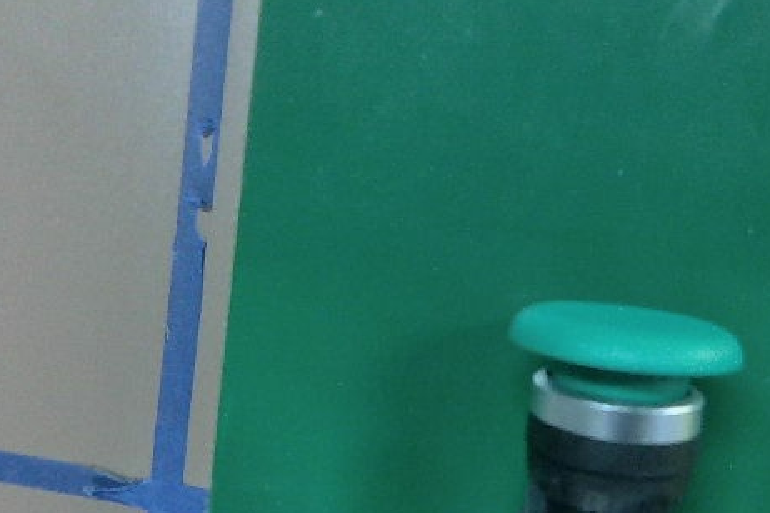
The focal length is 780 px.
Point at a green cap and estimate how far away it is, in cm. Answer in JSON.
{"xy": [609, 352], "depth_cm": 13.3}
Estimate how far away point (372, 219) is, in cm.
15.1
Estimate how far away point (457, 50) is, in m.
0.146
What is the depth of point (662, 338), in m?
0.137
